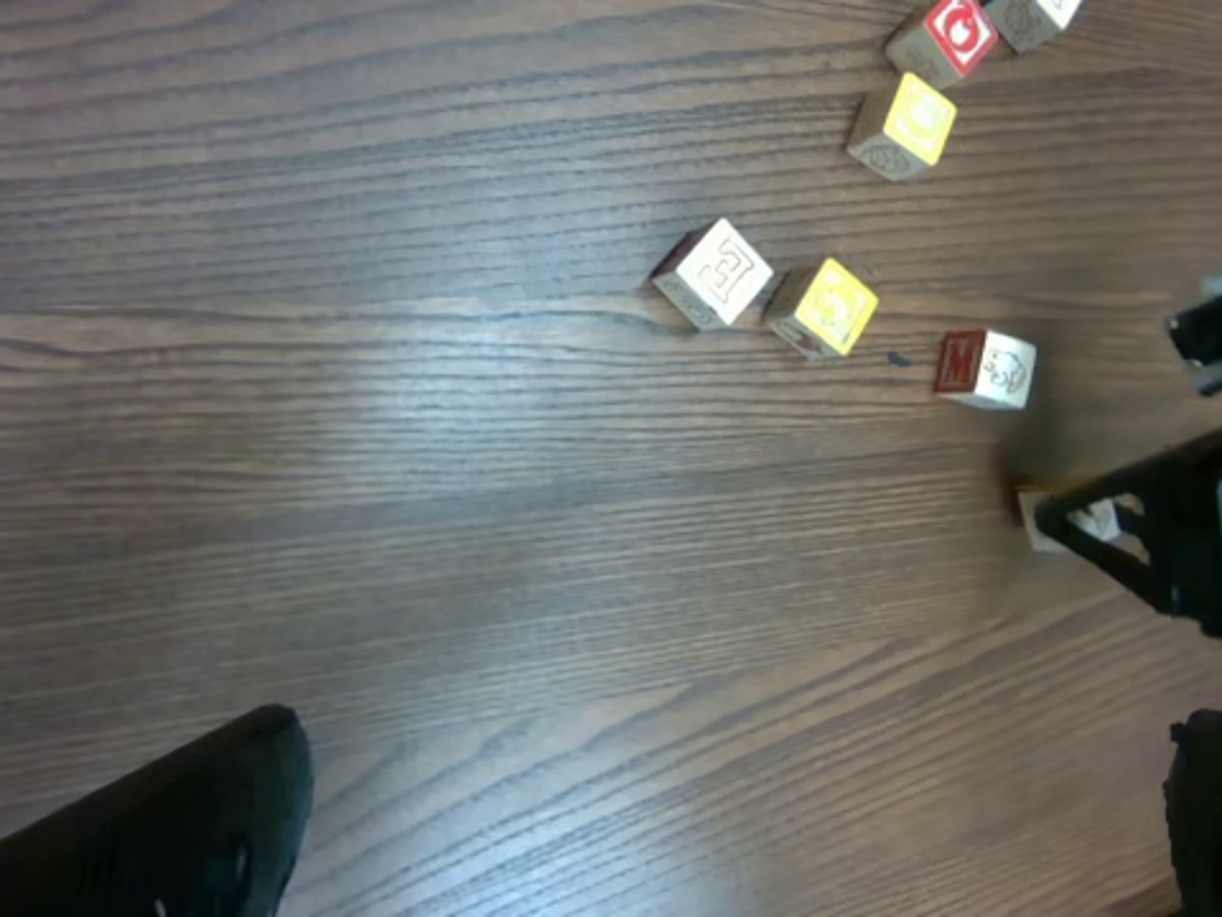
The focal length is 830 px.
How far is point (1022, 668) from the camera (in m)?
0.433
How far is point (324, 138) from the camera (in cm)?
28.5
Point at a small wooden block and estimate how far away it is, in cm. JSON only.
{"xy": [821, 306], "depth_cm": 33.5}
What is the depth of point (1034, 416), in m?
0.424
